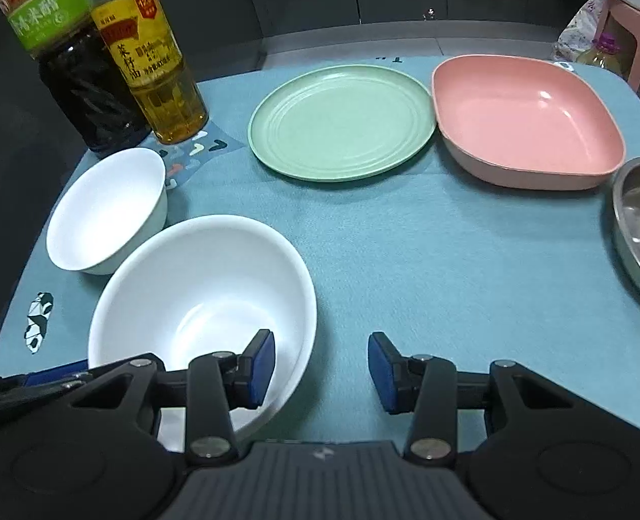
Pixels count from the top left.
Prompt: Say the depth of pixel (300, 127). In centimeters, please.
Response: approx. 27.6 centimeters

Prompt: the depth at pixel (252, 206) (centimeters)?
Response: approx. 24.4 centimeters

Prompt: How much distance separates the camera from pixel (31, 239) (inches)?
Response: approx. 14.5 inches

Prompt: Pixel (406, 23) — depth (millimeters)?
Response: approx. 1179 millimeters

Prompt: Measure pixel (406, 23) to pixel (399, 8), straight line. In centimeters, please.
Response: approx. 7.0 centimeters

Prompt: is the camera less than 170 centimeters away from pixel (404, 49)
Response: yes

